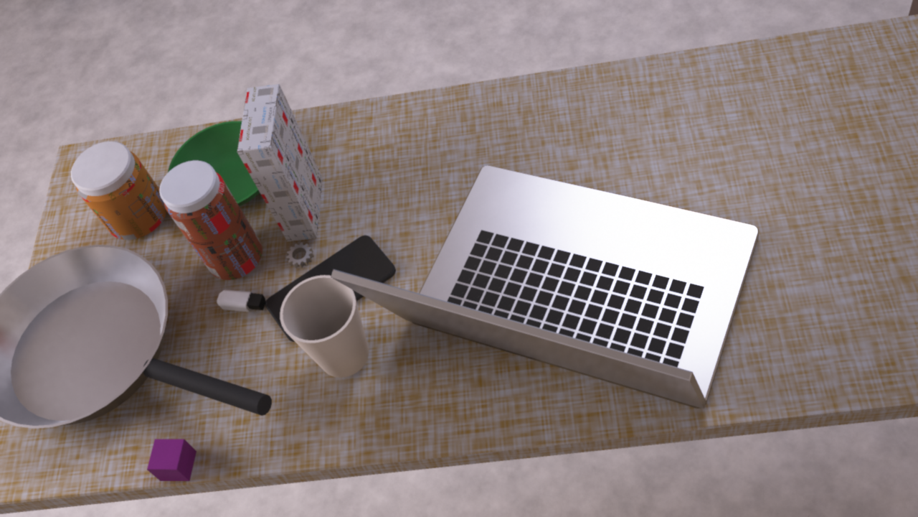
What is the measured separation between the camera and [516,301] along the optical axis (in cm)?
107.3

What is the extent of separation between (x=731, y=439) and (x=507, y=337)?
92.7 centimetres

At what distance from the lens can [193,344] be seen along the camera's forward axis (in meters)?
1.13

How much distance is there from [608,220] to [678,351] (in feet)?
0.61

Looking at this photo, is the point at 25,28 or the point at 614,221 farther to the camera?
the point at 25,28

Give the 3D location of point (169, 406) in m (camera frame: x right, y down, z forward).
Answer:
(-0.325, 0.166, 1.089)

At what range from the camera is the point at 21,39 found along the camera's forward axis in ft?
8.70

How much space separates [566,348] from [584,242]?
0.28m

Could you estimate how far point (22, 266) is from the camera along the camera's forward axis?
2.20 m

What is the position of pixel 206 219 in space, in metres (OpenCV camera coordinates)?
(-0.278, -0.043, 1.069)

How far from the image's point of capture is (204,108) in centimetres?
238.0

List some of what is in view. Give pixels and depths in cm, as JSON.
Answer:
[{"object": "laptop", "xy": [584, 283], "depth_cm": 107.0}, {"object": "plug", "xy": [240, 301], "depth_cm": 113.1}]

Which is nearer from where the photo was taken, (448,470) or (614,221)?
(614,221)

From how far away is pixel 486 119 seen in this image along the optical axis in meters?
1.24

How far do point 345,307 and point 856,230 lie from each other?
0.57 meters

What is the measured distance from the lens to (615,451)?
67.60 inches

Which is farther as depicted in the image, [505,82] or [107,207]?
[505,82]

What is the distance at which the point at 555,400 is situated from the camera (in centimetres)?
101.2
